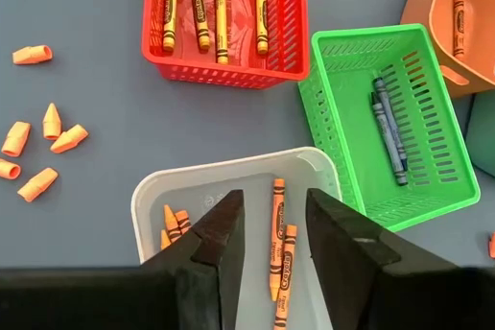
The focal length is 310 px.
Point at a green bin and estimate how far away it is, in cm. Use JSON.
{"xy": [358, 55], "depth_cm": 26.8}
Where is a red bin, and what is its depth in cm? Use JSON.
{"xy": [256, 71], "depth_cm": 20.8}
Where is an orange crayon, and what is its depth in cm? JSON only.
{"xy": [281, 316], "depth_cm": 23.2}
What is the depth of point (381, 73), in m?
0.298
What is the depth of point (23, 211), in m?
0.206
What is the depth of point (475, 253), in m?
0.301
